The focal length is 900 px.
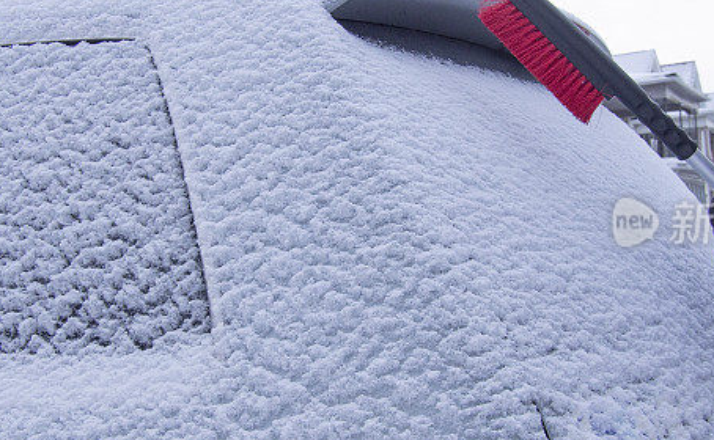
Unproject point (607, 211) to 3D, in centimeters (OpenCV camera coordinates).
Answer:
(38, -1, 138)

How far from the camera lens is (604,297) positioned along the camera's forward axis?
1.16m

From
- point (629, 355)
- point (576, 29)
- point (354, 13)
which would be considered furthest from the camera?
point (576, 29)

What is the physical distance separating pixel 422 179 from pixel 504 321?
0.21 m

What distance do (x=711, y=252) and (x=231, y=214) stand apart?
102 centimetres

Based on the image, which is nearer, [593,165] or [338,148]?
[338,148]

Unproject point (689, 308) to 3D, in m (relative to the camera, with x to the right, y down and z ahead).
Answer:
(0.50, 0.13, 1.36)

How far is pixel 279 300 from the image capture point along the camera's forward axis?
1.06 m

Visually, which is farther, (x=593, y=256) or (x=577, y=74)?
(x=577, y=74)

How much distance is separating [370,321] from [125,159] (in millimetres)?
433

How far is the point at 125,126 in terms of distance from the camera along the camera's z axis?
124cm

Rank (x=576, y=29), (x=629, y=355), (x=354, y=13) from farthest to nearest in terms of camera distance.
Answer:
(x=576, y=29)
(x=354, y=13)
(x=629, y=355)

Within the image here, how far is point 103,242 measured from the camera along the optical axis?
118cm

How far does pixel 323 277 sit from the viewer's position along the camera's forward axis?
106 centimetres

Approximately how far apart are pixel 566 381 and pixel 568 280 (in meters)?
0.17

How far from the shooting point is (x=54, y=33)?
1.34 meters

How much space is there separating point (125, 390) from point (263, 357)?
0.62 feet

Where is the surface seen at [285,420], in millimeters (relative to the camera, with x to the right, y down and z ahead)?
(-80, 224, 1001)

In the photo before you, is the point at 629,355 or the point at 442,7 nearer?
the point at 629,355

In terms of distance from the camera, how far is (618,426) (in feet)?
3.32

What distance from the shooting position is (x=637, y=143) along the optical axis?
6.40 feet

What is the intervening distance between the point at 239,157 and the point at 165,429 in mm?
350

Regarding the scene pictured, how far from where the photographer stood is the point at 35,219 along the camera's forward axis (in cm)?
121
